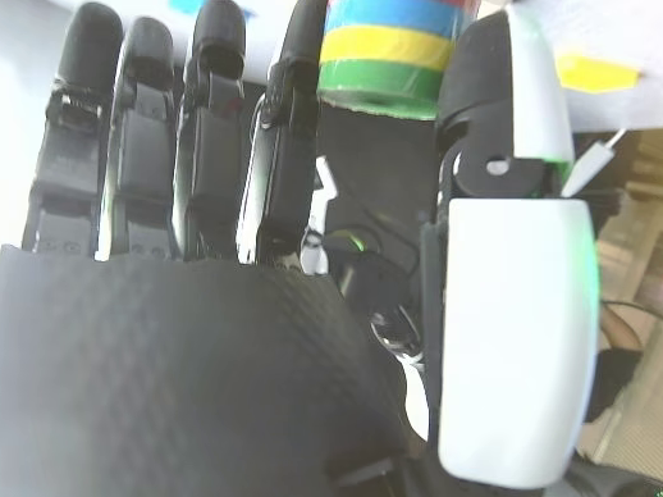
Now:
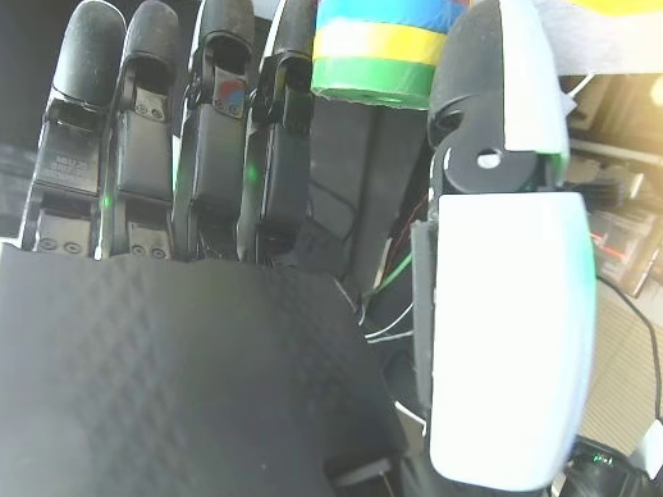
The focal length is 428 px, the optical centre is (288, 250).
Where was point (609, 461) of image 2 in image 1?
out of view
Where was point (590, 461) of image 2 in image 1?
out of view
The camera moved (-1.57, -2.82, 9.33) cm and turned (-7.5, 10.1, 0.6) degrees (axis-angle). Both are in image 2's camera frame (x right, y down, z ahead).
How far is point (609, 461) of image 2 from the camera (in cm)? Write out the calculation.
Match in image 1: out of view, so can't triangulate
Depth by eye ≈ 47.6 cm
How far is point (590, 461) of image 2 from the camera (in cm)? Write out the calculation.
Match in image 1: out of view, so can't triangulate
Depth by eye ≈ 48.5 cm
